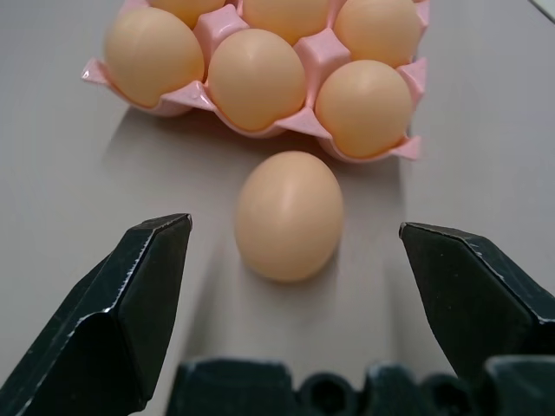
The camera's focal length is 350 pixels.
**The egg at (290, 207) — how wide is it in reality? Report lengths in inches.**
1.4 in

